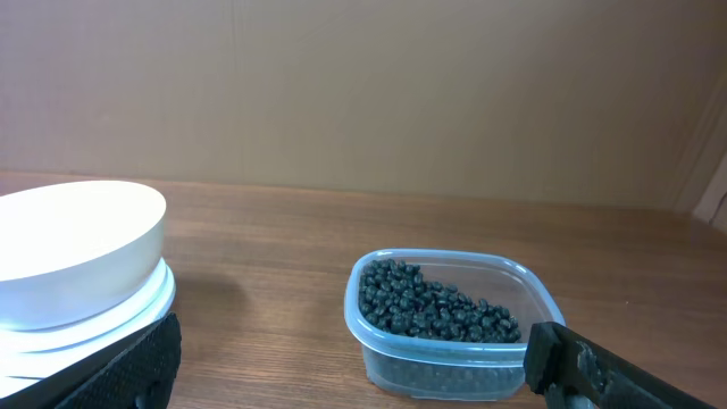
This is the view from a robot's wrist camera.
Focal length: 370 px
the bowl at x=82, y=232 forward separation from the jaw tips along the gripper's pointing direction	253 mm.
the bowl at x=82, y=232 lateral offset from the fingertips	Left by 285 mm.
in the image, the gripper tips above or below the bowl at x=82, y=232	Below.
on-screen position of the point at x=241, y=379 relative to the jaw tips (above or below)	Below.
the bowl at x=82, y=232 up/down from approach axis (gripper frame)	Down by 110 mm.
